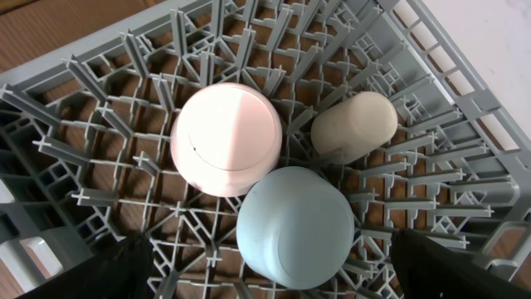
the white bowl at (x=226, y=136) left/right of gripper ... left
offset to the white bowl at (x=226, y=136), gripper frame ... 1.5 inches to the left, 1.0 inches down, 6.2 inches forward
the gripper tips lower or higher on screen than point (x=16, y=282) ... higher
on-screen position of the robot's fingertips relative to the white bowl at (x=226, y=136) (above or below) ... below
